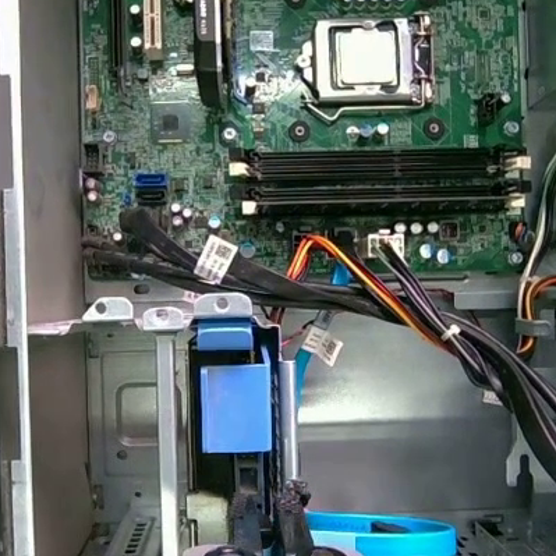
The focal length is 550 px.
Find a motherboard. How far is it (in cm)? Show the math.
Pixel: (271, 102)
Edge pixels: (82, 118), (521, 118)
Size in pixels = 521 - 82 = 439 px
True size ≈ 24.5 cm
Depth = focal length * true size / size in pixels = 550 * 24.5 / 439 = 30.7 cm
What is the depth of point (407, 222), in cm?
30.0
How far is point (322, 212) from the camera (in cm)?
29.3
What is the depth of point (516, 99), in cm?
30.6
